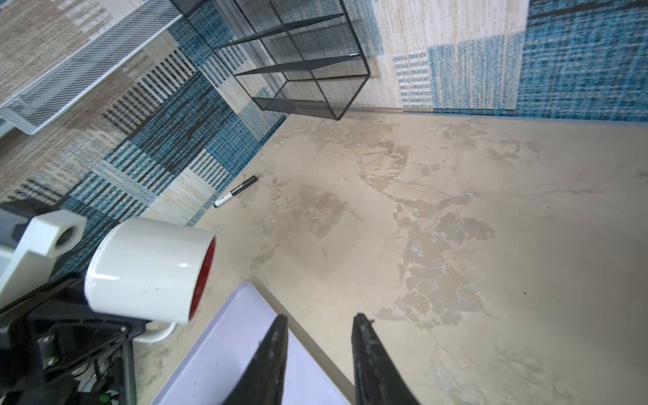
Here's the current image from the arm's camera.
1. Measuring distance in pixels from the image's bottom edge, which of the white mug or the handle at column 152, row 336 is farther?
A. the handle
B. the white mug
B.
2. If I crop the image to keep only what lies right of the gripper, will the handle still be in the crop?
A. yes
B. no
B.
